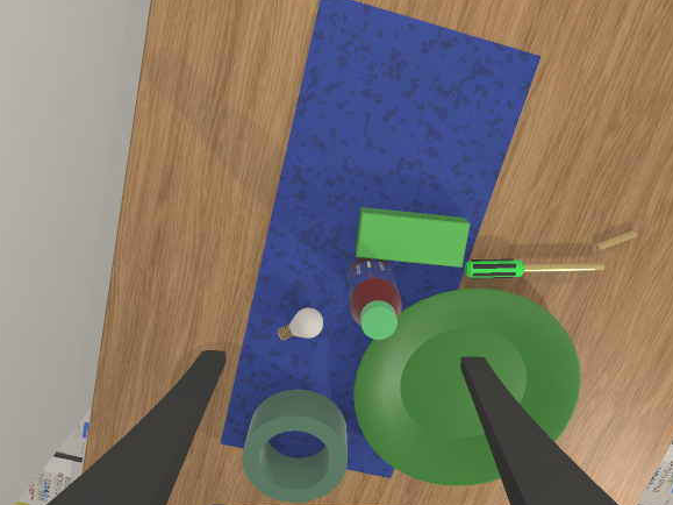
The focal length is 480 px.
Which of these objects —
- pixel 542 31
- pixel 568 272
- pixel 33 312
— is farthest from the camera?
pixel 33 312

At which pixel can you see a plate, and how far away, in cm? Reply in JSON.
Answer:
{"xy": [431, 390], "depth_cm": 54.4}

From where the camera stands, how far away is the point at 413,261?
47.4cm

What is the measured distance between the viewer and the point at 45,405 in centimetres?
103.8

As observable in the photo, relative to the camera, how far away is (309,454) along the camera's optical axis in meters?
0.574

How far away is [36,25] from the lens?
68.1 centimetres

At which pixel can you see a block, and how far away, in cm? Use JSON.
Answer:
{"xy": [412, 237], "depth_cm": 46.7}

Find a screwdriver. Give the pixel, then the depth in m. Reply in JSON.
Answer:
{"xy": [521, 268], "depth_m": 0.485}

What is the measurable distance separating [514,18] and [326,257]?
0.285 meters

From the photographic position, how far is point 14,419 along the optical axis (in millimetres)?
918

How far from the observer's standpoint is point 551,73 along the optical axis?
44.7 cm

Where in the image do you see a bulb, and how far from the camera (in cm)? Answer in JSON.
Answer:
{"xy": [302, 325], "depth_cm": 49.0}

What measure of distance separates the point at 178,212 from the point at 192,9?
0.186 metres

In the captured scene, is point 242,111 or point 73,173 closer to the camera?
point 242,111

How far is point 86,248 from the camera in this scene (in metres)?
1.033

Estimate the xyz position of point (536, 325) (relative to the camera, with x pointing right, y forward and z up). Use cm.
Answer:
(21.1, 50.7, -7.7)

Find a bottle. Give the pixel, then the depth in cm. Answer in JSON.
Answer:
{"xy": [374, 297], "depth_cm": 41.4}

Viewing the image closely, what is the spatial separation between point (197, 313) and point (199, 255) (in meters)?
0.066

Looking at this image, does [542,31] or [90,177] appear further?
[90,177]

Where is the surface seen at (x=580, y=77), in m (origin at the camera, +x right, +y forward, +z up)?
(0.229, 0.448, 0.164)

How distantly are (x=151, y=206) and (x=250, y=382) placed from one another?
0.218 metres

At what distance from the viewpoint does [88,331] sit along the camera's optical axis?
1167mm
